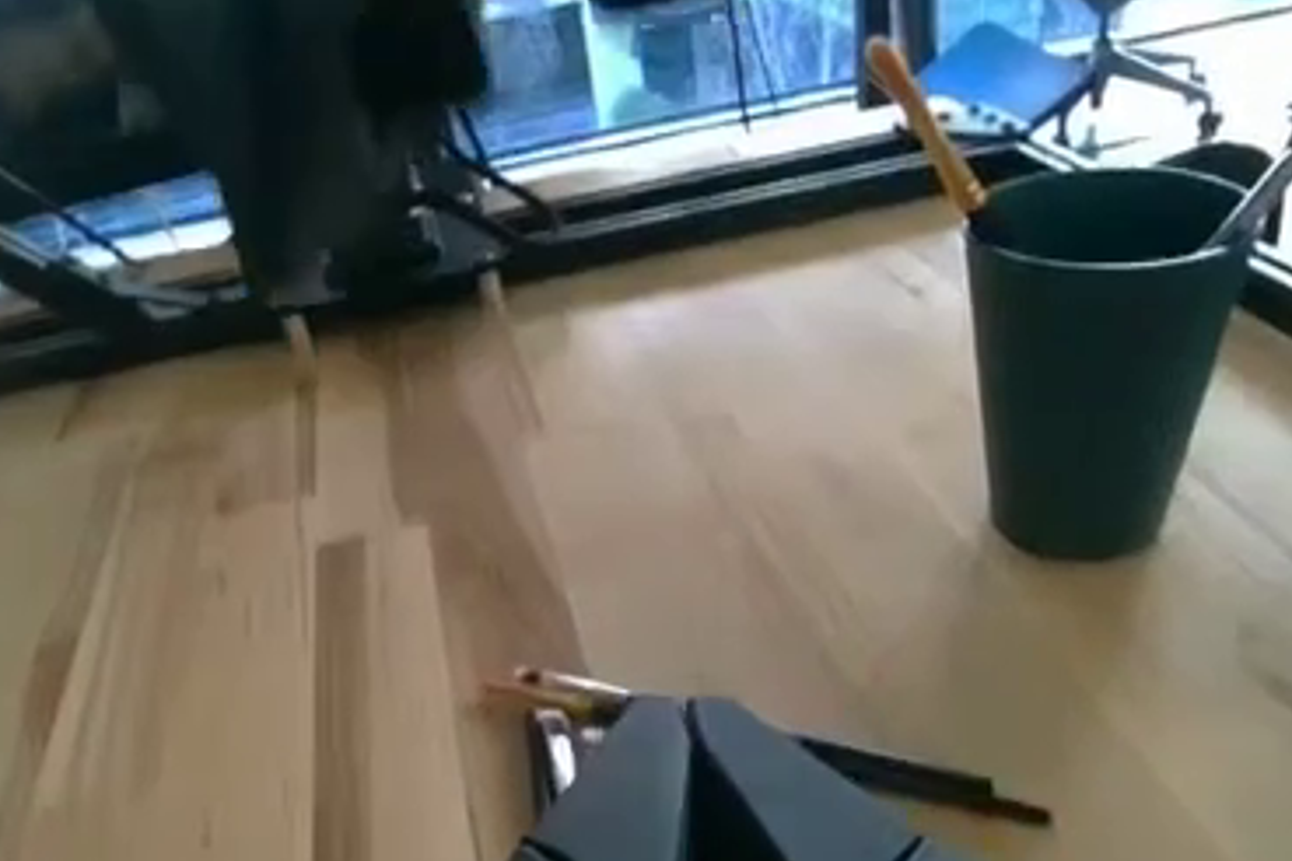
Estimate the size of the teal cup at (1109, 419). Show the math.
True size ~ 12.2 cm
Opposite edges: (1109, 169), (1109, 558)
Size in pixels = 558 - 169 = 389 px
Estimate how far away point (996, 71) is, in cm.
323.5
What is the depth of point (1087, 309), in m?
0.308
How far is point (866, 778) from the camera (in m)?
0.304
